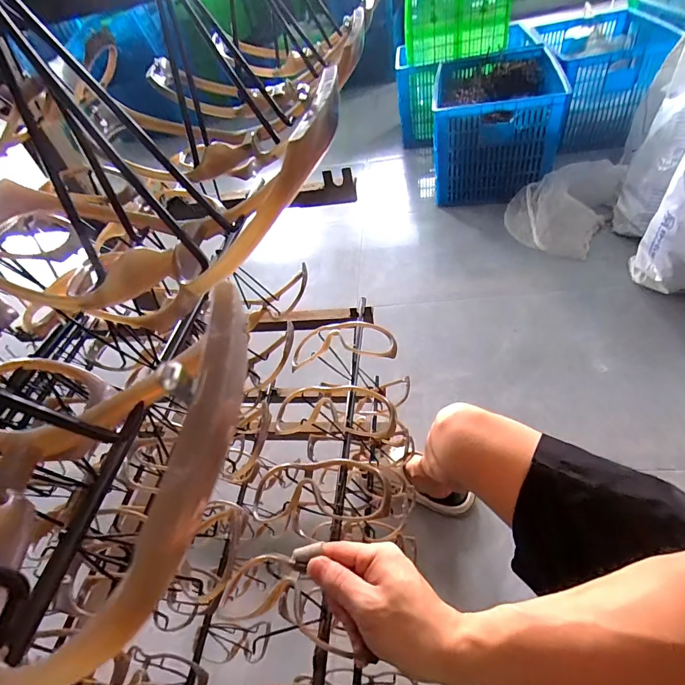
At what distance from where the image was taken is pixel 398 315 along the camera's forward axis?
1.152m

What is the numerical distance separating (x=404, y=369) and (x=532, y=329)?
384 mm

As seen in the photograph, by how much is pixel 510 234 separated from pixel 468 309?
418 millimetres

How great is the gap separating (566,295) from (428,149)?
1351mm

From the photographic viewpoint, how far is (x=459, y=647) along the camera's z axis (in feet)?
0.887

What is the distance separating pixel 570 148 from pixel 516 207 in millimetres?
532

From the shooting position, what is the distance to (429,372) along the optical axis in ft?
3.384

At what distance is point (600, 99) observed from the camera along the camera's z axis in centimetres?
164.3

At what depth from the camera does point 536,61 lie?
1.768 m

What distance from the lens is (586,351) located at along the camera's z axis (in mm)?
1045

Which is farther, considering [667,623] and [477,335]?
[477,335]

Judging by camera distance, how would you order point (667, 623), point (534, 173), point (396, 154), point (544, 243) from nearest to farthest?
point (667, 623), point (544, 243), point (534, 173), point (396, 154)

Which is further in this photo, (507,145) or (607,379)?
(507,145)

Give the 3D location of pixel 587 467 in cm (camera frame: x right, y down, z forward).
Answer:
(25.0, 12.8, 40.8)

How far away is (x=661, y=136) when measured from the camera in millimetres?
1175

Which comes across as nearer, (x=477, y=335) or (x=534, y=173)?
(x=477, y=335)

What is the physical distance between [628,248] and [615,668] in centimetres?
129.4

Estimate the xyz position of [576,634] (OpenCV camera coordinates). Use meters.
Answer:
(0.158, 0.198, 0.270)

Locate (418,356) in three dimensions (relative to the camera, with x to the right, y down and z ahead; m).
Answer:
(0.202, 0.037, 1.059)

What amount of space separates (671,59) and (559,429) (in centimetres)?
129.9

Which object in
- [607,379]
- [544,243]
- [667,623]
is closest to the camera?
[667,623]

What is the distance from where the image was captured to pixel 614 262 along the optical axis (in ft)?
3.969

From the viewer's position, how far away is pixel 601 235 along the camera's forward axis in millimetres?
1270
